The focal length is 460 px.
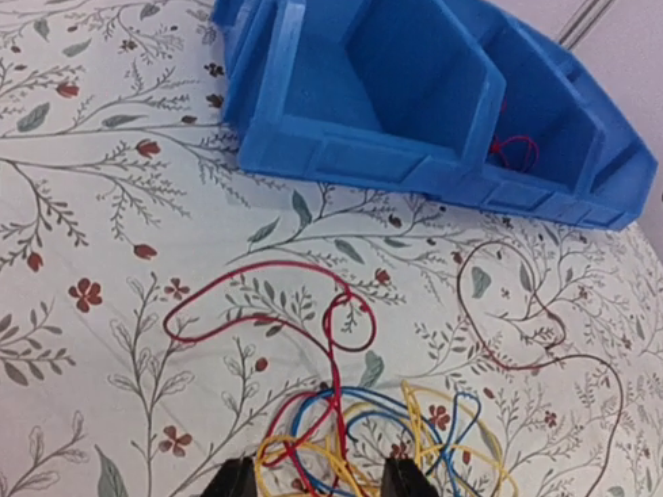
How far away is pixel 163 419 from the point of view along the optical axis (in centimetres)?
18.1

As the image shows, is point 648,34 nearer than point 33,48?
No

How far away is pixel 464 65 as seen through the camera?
11.44 inches

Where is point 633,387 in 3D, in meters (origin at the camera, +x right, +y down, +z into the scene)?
(0.285, 0.132, 0.359)

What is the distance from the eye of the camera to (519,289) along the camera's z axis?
0.35 m

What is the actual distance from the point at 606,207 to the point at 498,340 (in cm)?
22.2

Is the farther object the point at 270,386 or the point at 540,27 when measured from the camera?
the point at 540,27

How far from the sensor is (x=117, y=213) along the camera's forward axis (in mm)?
226

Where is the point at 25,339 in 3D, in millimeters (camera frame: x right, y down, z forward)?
(-134, 40, 169)

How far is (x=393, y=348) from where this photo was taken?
26.1 centimetres

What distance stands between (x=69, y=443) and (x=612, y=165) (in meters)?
0.57

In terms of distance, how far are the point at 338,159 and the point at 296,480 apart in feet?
0.57

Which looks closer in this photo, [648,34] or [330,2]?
[330,2]

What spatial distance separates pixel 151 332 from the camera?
0.20 meters

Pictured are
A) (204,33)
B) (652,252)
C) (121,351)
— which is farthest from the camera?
(652,252)

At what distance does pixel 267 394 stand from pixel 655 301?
1.706ft

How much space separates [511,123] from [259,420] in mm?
379

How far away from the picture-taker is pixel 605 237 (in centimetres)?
49.9

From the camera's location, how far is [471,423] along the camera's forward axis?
0.25 metres

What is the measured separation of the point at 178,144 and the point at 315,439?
19.1 cm

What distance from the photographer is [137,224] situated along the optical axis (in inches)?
9.01

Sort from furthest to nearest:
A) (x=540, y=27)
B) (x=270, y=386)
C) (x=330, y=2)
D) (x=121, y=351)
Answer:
1. (x=540, y=27)
2. (x=330, y=2)
3. (x=270, y=386)
4. (x=121, y=351)

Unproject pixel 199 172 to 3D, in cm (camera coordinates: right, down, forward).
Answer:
(-7.9, -4.6, 26.8)
